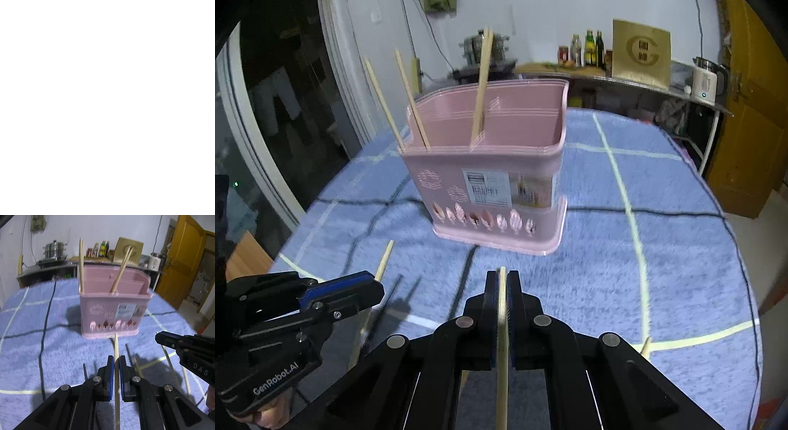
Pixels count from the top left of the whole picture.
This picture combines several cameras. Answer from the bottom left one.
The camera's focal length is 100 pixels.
The pink chopstick basket at pixel (113, 308) has a depth from the camera of 8 inches.
Weighing the surface at (185, 302) against the surface at (103, 301) for camera distance, the nearer is the surface at (103, 301).
In the comparison between the surface at (174, 286) and the surface at (52, 286), the closer to the camera is the surface at (52, 286).
In this image, the depth of the surface at (171, 255) is roughly 40 inches.
The real-world distance between the surface at (84, 306) and the pink chopstick basket at pixel (113, 308) is approximately 2 inches.
The depth at the surface at (84, 306) is 7 inches.
The surface at (60, 271) is at a depth of 38 inches.
